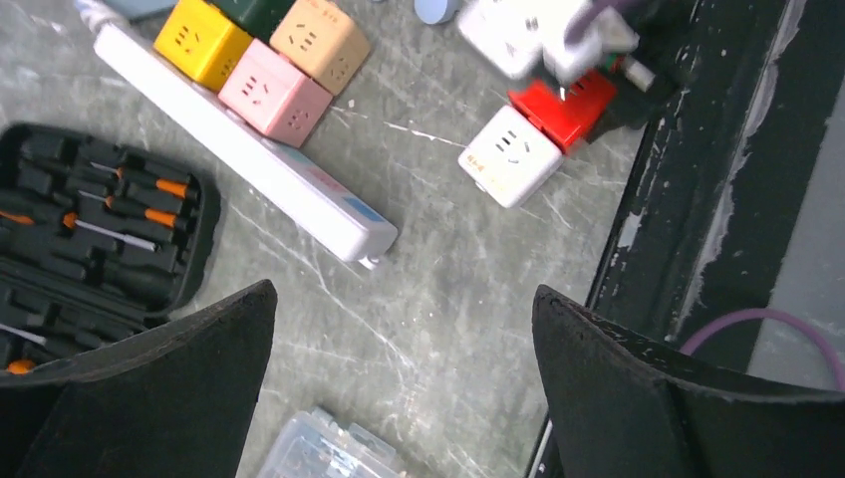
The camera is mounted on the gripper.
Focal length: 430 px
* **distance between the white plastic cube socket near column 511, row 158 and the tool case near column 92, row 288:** 16 inches
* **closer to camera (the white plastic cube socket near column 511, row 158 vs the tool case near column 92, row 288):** The white plastic cube socket
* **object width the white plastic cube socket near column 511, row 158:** 2 inches
